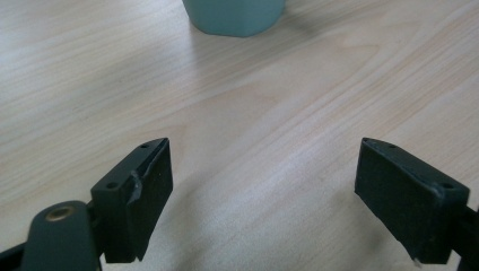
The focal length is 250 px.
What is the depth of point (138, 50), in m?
0.17
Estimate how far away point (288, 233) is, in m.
0.10
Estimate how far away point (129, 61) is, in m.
0.16
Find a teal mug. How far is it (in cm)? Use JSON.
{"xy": [236, 18], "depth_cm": 15.5}
